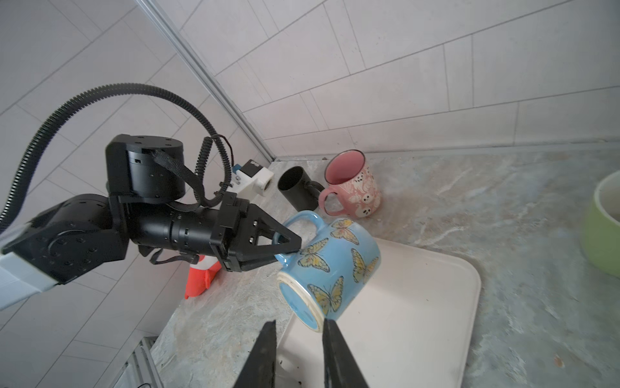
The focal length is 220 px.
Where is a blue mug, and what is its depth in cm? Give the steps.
Location: (324, 274)
Endpoints: (286, 301), (351, 220)
Span in the image = sqrt((351 - 286)^2 + (301 - 220)^2) = 104 px
Actual span ≈ 12.5 cm
Distance = focal length * actual span / span in the image = 220 * 12.5 / 104 = 26.4 cm
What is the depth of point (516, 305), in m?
0.285
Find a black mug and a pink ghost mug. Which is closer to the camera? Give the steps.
Black mug: at (300, 190), depth ≈ 54.2 cm
Pink ghost mug: at (356, 175), depth ≈ 41.0 cm
Depths: 41.0 < 54.2
Answer: pink ghost mug
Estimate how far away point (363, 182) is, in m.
0.424
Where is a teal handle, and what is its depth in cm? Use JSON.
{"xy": [283, 260], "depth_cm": 28.2}
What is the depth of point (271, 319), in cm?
47.4
